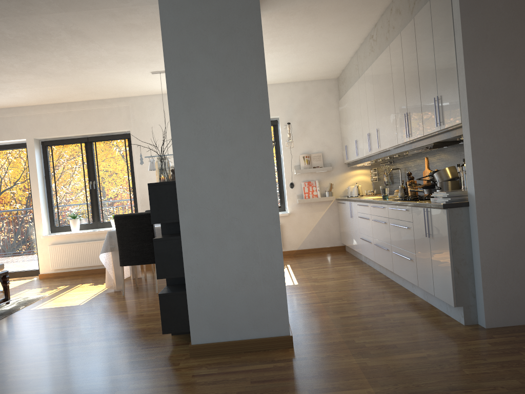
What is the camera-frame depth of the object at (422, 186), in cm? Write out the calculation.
Opposite edges: (416, 186), (431, 185)
Actual span across the view: about 13.9 cm
Apparent span = sqrt((431 - 416)^2 + (186 - 185)^2) = 15 px
Focal length: about 450 px
Depth = focal length * actual span / apparent span = 450 * 13.9 / 15 = 417.0 cm
